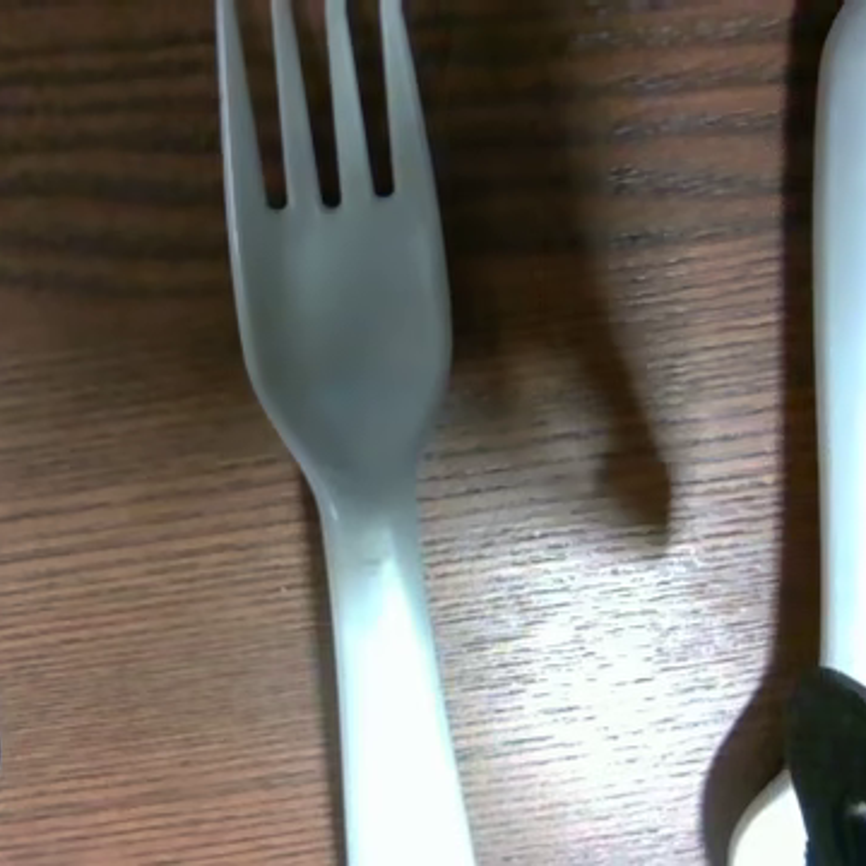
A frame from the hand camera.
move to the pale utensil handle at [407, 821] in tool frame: 0.6 centimeters right, 3.5 centimeters down, 1.4 centimeters forward
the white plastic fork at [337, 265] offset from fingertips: 0.4 centimeters left, 5.0 centimeters up, 2.1 centimeters forward
